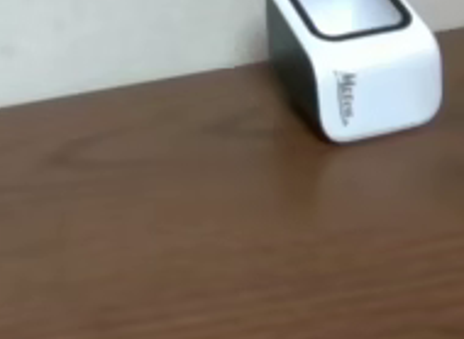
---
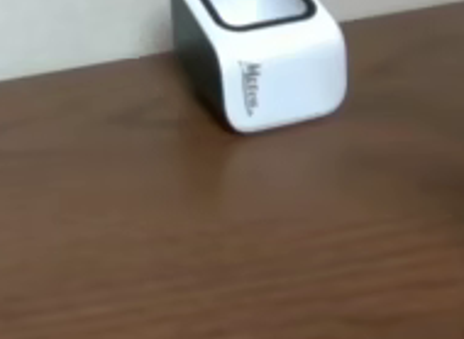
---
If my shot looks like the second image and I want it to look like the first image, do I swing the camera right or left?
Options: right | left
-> left
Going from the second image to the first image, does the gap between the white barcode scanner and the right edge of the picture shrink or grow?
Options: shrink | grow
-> shrink
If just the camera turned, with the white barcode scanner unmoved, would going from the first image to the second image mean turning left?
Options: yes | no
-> no
